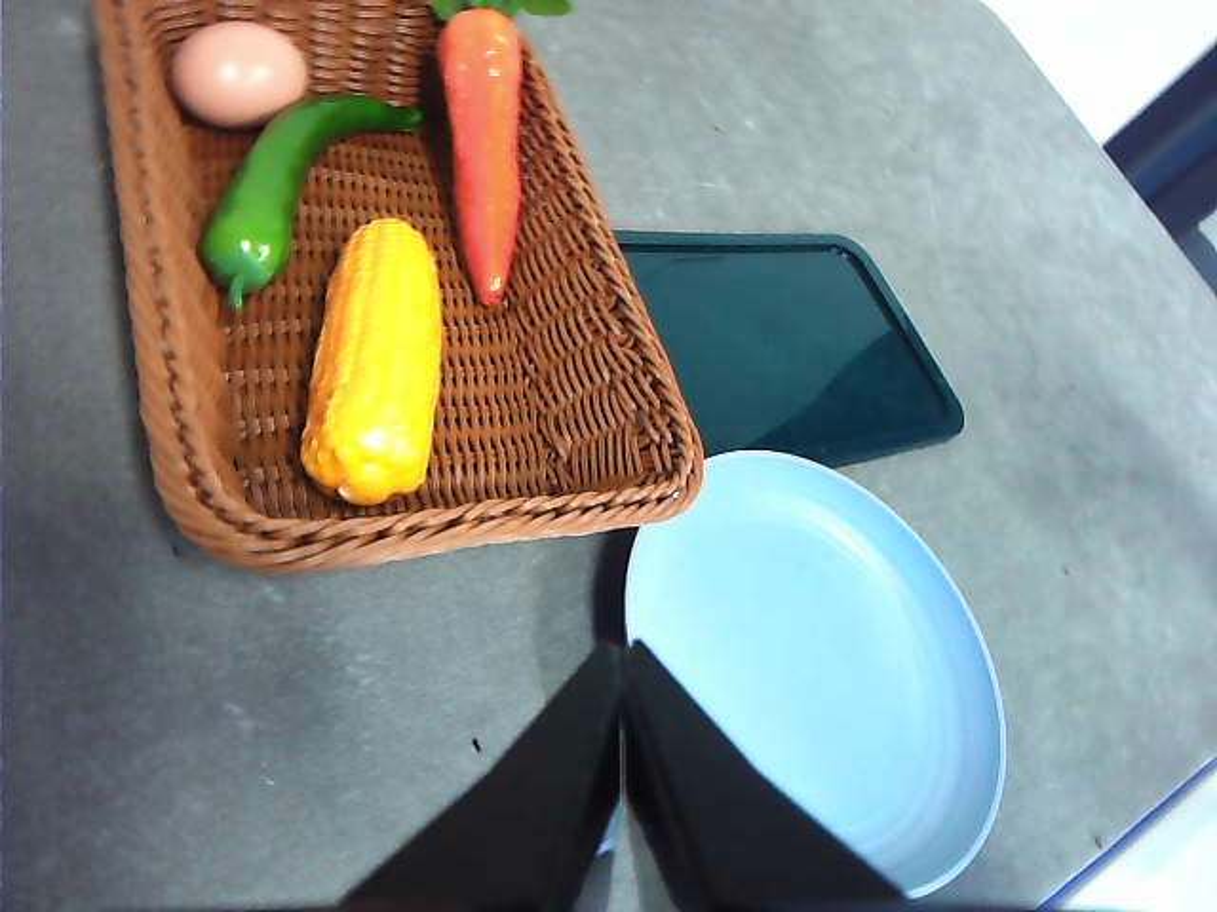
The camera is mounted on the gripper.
Q: Would the corn go between two walls 3 inches apart? (yes/no)
A: yes
Q: Do you think the corn or the basket is closer to the camera? Tell me briefly.
A: The corn is nearer.
Q: What depth does the camera see the green pepper at? Tell me briefly.
A: The camera is 14.2 inches from the green pepper.
